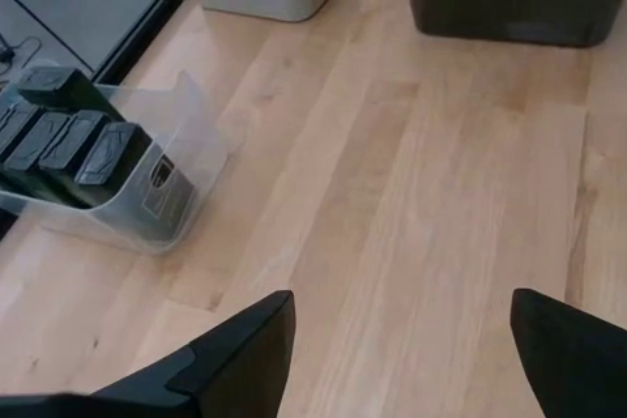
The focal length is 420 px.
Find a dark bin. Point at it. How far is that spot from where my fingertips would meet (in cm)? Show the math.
Where the fingertips would meet: at (397, 313), depth ≈ 11.0 cm
Dark bin: at (571, 24), depth ≈ 34.9 cm
Forward = object depth − fingertip depth = 34.9 − 11.0 = 23.9 cm
Right of the fingertips ≈ 16.7 cm
Down from the fingertips ≈ -19.9 cm
Total distance = √(forward² + right² + down²) = √(23.9² + 16.7² + (-19.9)²) = 35.3 cm
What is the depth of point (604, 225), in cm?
28.8
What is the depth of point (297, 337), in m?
0.292
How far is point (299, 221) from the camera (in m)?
0.339
